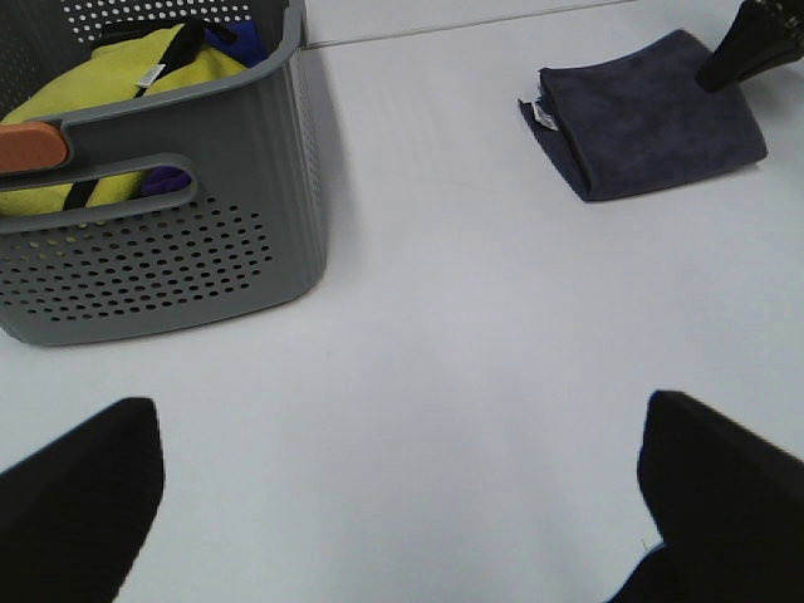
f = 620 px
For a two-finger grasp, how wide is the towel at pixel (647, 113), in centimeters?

Roughly 17.0 centimeters.

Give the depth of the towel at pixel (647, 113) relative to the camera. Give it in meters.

The towel at pixel (647, 113) sits about 0.527 meters away.

